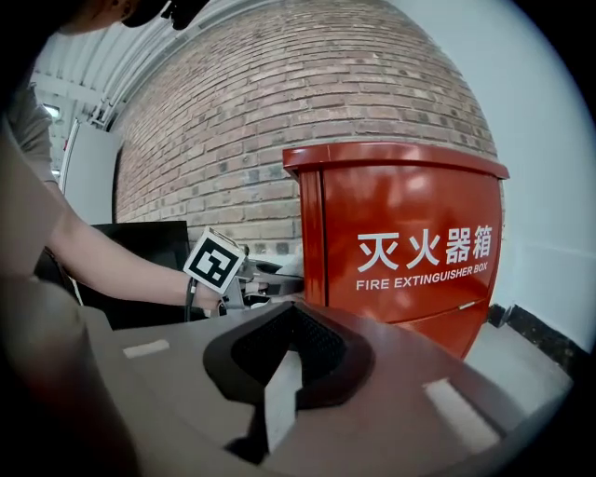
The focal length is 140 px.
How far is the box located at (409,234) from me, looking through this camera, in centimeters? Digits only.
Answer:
13
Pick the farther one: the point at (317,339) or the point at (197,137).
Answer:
point at (197,137)
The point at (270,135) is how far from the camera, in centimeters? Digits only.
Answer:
41
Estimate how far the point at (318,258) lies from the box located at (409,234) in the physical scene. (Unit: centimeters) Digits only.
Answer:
11
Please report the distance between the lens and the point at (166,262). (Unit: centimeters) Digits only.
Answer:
36
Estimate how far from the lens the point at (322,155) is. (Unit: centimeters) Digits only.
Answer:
13
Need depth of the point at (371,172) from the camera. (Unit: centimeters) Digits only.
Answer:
13
